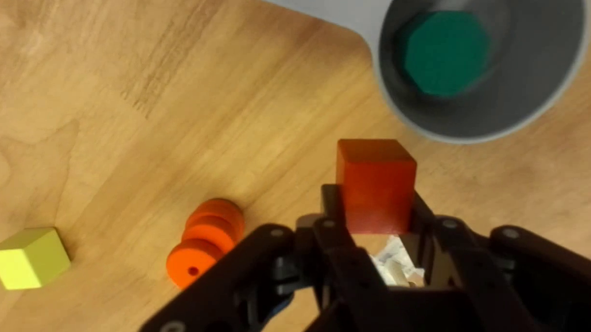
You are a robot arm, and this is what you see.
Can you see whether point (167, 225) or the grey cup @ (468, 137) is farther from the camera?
point (167, 225)
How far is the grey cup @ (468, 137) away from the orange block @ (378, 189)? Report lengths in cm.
5.8
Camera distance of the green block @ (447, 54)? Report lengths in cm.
16.8
